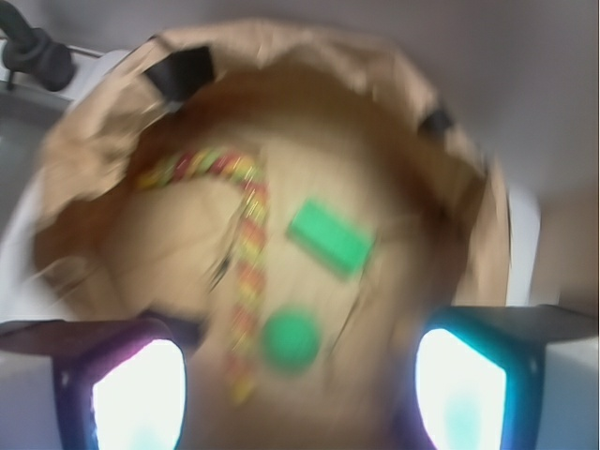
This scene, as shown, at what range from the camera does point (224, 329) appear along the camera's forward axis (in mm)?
219

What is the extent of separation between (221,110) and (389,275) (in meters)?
0.184

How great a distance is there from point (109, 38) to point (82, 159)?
0.187 metres

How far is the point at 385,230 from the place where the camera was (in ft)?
0.789

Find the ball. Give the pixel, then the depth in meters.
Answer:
(288, 341), 0.219 meters

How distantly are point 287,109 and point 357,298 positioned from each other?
0.507 feet

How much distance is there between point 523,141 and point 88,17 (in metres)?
0.368

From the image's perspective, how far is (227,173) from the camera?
0.762ft

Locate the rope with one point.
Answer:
[246,253]

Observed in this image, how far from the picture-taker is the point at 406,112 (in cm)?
18.0

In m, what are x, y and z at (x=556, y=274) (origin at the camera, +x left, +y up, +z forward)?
(-0.211, -0.035, 0.223)

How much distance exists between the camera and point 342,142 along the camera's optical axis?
24.3 cm

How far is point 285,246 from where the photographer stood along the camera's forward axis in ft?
0.769

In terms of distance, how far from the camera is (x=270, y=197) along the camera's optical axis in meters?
0.239

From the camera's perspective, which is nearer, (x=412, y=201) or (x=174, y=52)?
(x=174, y=52)

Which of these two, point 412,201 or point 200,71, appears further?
point 412,201

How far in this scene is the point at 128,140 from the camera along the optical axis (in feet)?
0.515

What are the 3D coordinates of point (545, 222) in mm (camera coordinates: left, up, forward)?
(-217, 6, 243)

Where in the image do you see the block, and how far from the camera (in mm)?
(328, 238), 233 mm

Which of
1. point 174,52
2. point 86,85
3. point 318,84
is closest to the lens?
point 174,52
